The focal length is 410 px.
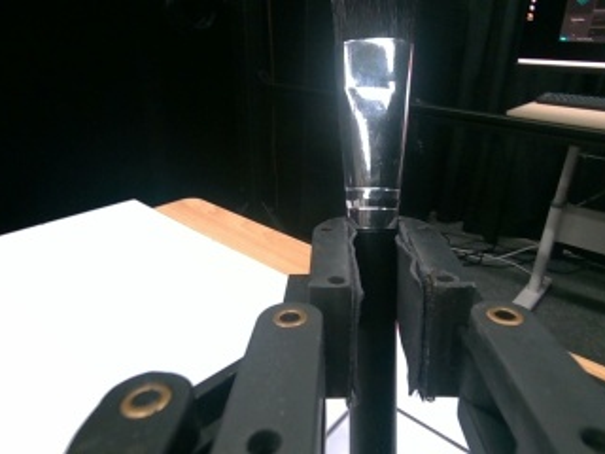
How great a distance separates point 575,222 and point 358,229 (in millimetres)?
1649

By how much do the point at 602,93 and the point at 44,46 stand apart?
1709 millimetres

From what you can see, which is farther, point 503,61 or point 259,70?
point 503,61

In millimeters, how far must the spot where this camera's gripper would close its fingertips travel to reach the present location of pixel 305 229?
1583

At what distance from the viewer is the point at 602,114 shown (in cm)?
104.2

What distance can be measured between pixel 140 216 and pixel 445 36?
5.396 ft

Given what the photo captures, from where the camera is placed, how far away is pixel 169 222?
1.910 ft

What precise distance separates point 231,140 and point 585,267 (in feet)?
5.389

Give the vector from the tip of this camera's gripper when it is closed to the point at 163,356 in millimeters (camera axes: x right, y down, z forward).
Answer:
(-131, 99, 234)

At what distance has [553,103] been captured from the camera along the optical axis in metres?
1.167

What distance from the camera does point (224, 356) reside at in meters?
0.345

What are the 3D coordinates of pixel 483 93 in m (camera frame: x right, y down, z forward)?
(0.826, -0.610, 1.812)

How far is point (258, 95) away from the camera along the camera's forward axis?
145.9 cm

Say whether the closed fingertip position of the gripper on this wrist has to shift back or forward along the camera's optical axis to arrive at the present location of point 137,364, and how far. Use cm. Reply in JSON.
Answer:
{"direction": "forward", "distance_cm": 22.6}

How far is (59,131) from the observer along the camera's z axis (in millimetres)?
1053

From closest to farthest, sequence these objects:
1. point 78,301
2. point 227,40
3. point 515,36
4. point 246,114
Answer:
point 78,301 < point 227,40 < point 246,114 < point 515,36

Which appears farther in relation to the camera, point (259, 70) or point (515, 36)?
point (515, 36)

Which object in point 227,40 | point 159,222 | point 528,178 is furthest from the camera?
point 528,178

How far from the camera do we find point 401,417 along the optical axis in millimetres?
289

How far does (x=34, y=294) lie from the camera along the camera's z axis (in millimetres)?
424

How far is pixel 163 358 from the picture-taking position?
34.4 cm

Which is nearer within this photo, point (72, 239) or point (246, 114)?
point (72, 239)

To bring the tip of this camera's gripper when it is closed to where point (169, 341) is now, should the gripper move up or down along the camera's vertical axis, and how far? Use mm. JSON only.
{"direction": "down", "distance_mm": 91}

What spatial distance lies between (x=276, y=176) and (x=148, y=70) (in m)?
0.581

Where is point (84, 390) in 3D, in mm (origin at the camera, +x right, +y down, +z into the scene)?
(-159, 120, 314)

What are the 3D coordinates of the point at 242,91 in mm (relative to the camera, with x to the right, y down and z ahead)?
(-204, -472, 1454)

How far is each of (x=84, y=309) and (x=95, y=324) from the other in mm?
31
